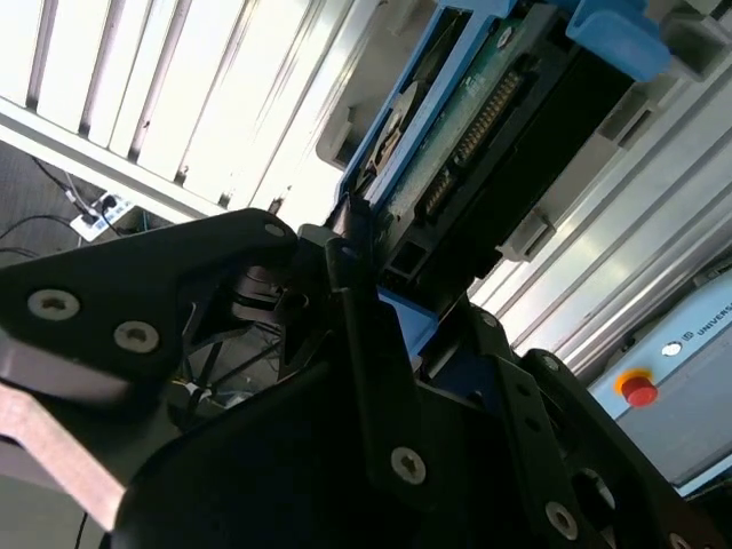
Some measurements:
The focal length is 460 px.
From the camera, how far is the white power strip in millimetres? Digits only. 1314
